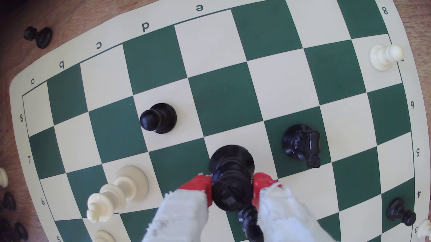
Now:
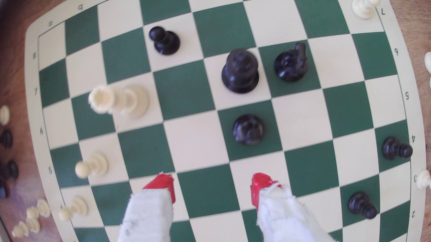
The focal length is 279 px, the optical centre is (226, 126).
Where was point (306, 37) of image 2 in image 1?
[318, 104]
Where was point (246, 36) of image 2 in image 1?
[251, 107]
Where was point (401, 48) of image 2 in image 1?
[418, 100]
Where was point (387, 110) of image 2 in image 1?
[396, 172]
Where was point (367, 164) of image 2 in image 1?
[373, 225]
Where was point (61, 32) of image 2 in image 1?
[45, 94]
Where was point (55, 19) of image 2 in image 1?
[37, 77]
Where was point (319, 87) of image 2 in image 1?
[329, 161]
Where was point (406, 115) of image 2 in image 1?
[414, 173]
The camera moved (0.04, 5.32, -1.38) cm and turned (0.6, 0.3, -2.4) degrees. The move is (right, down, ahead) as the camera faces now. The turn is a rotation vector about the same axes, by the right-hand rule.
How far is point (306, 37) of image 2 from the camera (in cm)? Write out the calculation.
Match in image 1: (318, 104)
Lens distortion: too large to triangulate
Depth by eye ≈ 17.9 cm
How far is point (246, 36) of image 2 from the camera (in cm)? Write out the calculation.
Match in image 1: (251, 107)
Lens distortion: too large to triangulate
Depth by eye ≈ 18.0 cm
